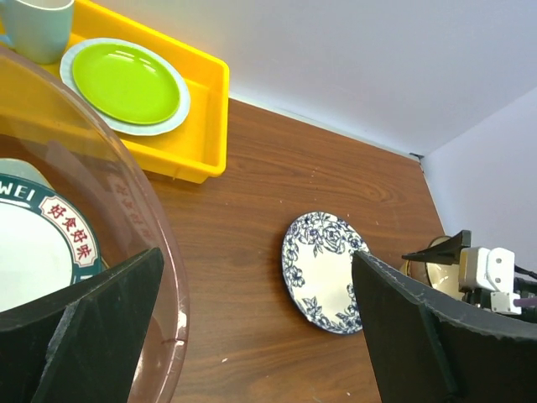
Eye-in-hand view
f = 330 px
- How far past the fingertips, in the pointing direction, is the yellow tray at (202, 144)?
- 0.367 metres
- Must the jaws be moved left so they line up with the yellow tray?
- Yes
